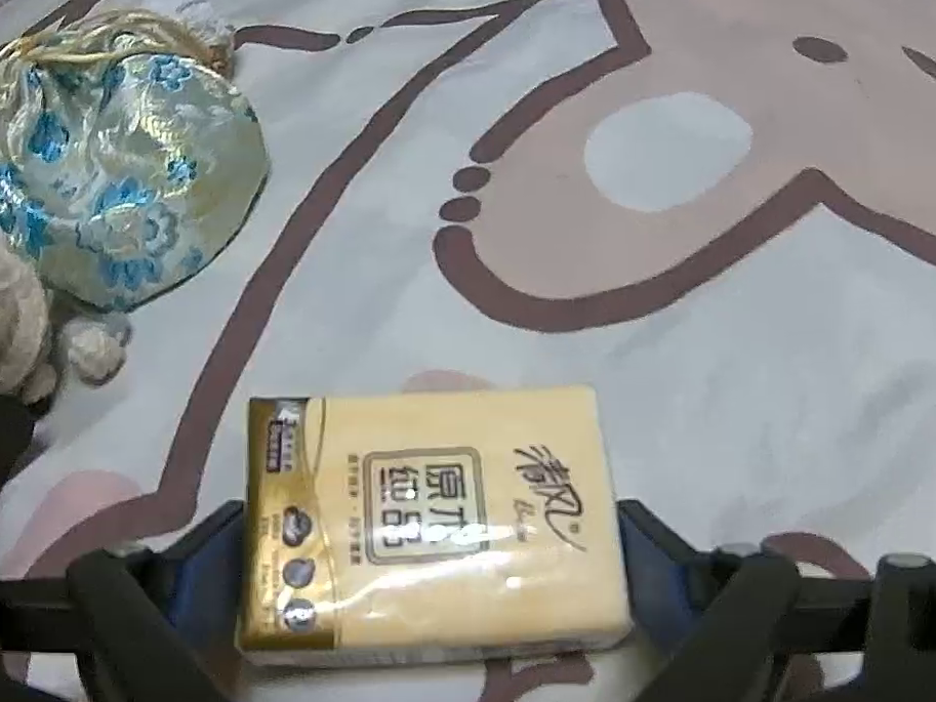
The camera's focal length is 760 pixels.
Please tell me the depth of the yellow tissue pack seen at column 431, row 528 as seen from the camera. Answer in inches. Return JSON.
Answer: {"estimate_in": 5.0}
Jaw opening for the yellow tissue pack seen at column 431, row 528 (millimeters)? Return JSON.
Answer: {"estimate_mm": 64}
